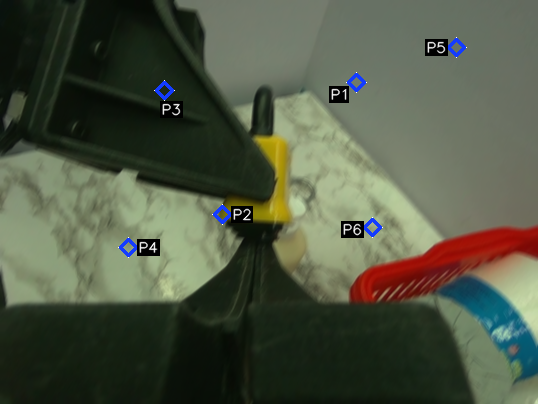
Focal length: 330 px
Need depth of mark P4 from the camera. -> About 20.2 inches
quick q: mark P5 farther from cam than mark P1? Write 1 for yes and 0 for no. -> 0
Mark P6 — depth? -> About 25.2 inches
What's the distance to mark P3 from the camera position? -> About 4.8 inches
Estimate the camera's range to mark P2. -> About 5.0 inches
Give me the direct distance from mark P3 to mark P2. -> About 2.0 inches
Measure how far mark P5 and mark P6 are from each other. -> About 13.3 inches
